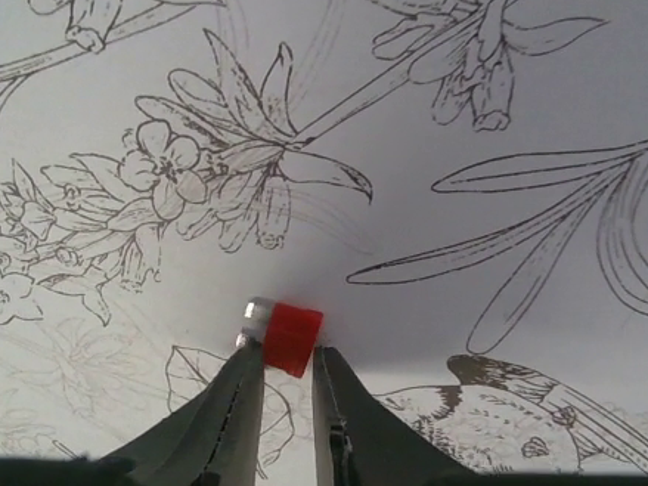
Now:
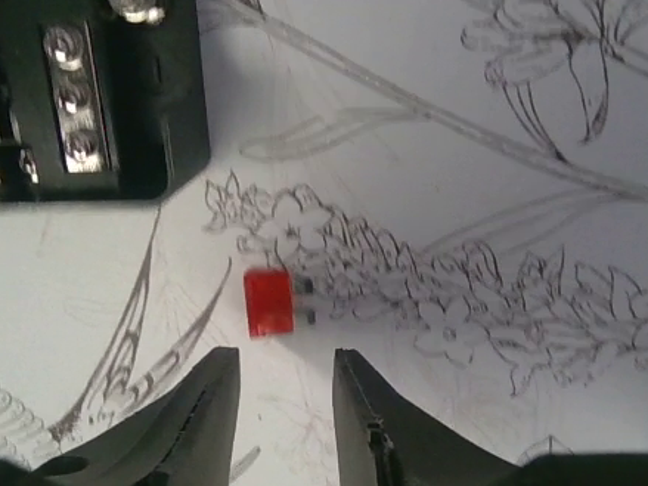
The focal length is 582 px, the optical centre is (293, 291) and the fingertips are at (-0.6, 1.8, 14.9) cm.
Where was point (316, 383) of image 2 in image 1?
out of view
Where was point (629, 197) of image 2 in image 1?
[24, 76]
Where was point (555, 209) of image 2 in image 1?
out of view
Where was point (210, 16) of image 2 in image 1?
out of view
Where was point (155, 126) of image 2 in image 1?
out of view
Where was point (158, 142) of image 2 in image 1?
out of view
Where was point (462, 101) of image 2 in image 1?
out of view
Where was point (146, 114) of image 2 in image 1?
out of view
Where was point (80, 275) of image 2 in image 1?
out of view
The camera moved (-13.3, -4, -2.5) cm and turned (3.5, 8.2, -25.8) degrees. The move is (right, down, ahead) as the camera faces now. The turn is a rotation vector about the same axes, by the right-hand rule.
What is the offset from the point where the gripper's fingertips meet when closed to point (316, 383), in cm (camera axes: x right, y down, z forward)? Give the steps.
Same point in image 1: out of view, so can't triangulate
Depth ≈ 17.2 cm
Right of the camera = (x − centre x) × depth ÷ focal length = (316 − 293) × 17.2 ÷ 582 = 0.7 cm
Down from the camera = (y − centre y) × depth ÷ focal length = (383 − 291) × 17.2 ÷ 582 = 2.7 cm
Offset = (right, down, depth) − fingertips = (0.7, 2.7, 17.2) − (-0.6, 1.8, 14.9) = (1.3, 0.9, 2.3) cm
If I closed now, would that point be between the fingertips? no
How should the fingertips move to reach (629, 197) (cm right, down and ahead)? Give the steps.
Same point in image 1: (24, 76)
Lens distortion: small
With the camera's turn undone = (24, 76) rotated by (-3.5, -8.2, 25.8) degrees = (49, -15)
Shift in x = 49 − 629 = -580 px
Pixels from centre = 49 − 293 = -244 px
Depth = (focal length × move right − pixels from centre × move ahead) ÷ shift = (582 × (-13.3) − (-244) × (-2.5)) ÷ (-580) = (-7740.6 − 610) ÷ (-580) = -8350.6 ÷ (-580) = 14.4 cm
Right of the camera = (x − centre x) × depth ÷ focal length = (629 − 293) × 14.4 ÷ 582 = 8.3 cm
Down from the camera = (y − centre y) × depth ÷ focal length = (197 − 291) × 14.4 ÷ 582 = -2.3 cm
Offset = (right, down, depth) − fingertips = (8.3, -2.3, 14.4) − (-0.6, 1.8, 14.9) = (8.9, -4.1, -0.5) cm
If I closed now, would that point be between the fingertips? no
